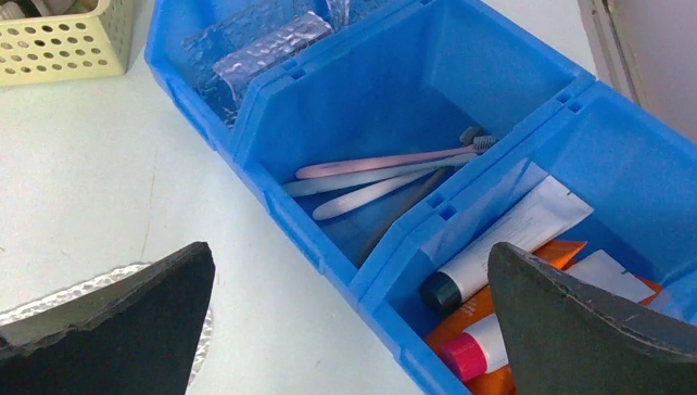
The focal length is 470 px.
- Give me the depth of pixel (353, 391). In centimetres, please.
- Looks like 33.9 cm.
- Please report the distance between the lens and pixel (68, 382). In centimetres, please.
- Around 7.4 cm.
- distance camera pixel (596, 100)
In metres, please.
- 0.344 m, roughly.
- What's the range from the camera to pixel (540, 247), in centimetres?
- It's about 38.2 cm away.
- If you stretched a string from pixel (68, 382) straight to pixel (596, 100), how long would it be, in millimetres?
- Straight line: 368 mm.
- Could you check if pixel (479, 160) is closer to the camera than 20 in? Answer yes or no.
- yes
